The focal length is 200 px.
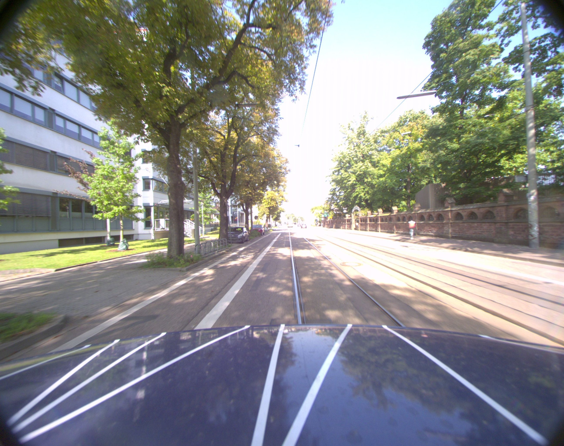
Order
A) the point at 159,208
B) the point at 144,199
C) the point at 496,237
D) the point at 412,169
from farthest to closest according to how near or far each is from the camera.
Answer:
the point at 412,169 → the point at 159,208 → the point at 144,199 → the point at 496,237

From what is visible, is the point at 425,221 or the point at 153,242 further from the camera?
the point at 153,242

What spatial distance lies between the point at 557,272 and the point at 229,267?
1057cm

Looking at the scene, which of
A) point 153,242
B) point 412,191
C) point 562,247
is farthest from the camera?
point 412,191

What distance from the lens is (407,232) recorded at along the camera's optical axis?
18.6 meters

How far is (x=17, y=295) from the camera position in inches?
205

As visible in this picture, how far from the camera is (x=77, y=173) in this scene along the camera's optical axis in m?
13.2

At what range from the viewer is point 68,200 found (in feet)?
50.3

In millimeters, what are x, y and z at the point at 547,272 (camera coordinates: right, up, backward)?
(7944, -1420, -5945)

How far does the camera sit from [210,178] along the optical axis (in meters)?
13.3

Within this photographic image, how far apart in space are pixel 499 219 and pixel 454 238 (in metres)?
3.17

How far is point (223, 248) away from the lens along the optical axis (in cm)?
1275

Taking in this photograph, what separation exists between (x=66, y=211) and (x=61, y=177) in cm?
567

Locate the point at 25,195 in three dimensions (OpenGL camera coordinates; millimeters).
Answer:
(-16619, 1903, -12765)

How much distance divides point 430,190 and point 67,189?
29653 millimetres

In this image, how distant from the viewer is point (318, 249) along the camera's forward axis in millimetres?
12093

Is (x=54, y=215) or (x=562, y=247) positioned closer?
(x=562, y=247)

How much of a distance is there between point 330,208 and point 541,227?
46729 mm

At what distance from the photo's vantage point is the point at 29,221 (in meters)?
13.0

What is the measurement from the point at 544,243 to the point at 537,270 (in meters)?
4.34

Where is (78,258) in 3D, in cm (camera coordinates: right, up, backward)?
(-1094, -177, -1057)

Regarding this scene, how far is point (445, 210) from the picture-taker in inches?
552

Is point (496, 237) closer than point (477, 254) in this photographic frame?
No
